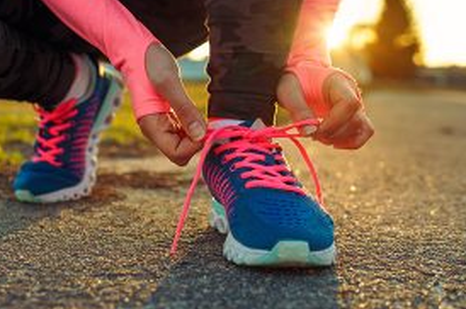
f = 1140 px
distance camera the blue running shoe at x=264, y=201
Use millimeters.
970

